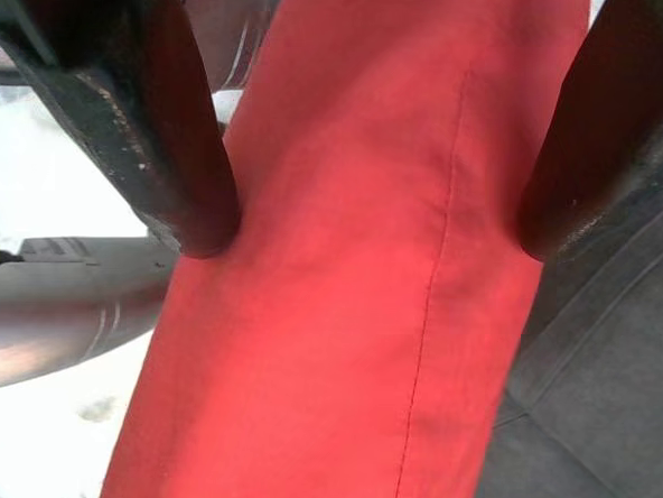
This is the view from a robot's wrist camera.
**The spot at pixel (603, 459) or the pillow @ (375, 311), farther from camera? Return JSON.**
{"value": "spot at pixel (603, 459)"}

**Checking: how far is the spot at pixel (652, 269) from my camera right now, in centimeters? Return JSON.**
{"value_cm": 43.6}

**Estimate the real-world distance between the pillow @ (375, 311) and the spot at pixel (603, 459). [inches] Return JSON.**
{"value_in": 21.1}

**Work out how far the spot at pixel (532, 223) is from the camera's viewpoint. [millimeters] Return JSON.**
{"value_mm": 83}

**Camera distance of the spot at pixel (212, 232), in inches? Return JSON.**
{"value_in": 3.4}

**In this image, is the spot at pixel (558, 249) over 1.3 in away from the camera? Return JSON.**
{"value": true}

